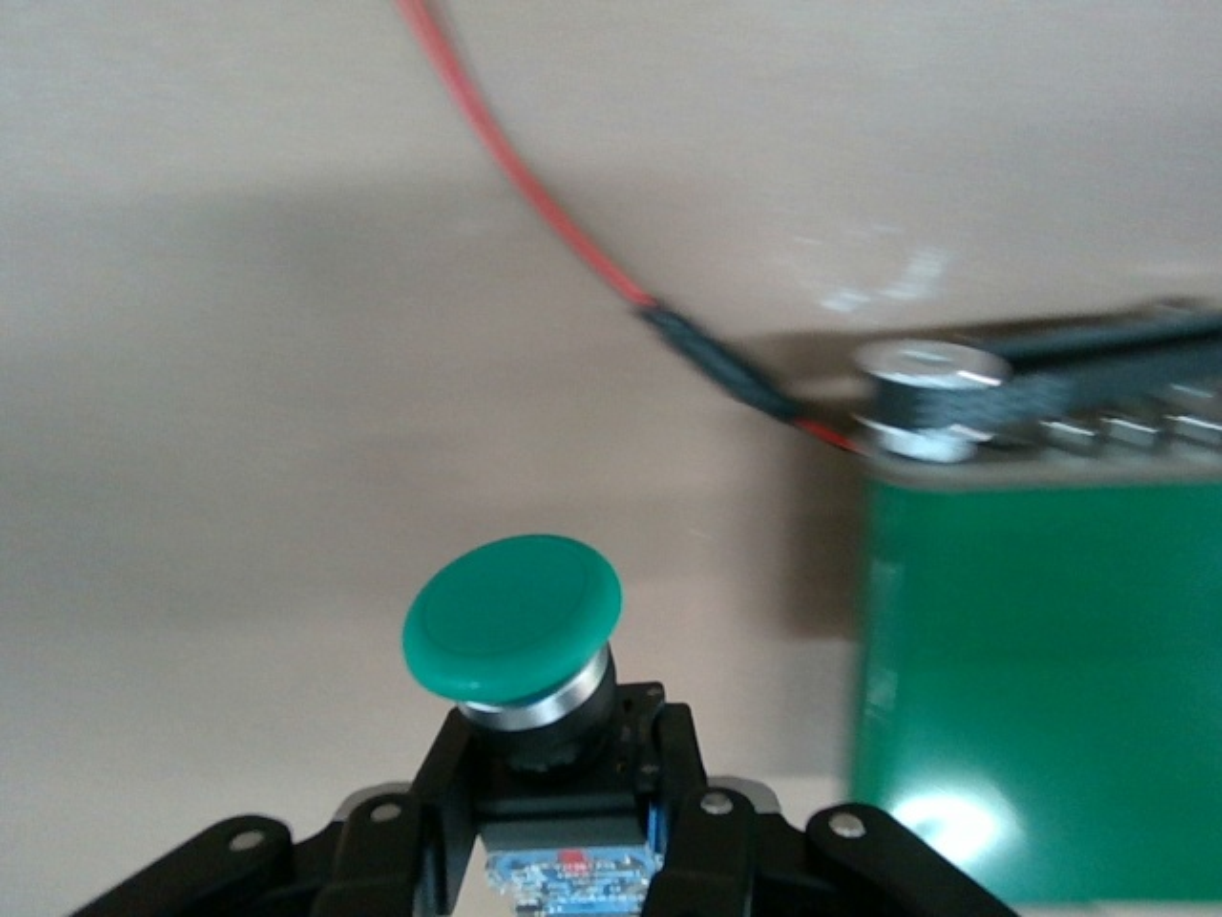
Could you tell me the width of the green-capped button?
A: 3.7 cm
B: 2.6 cm
Answer: A
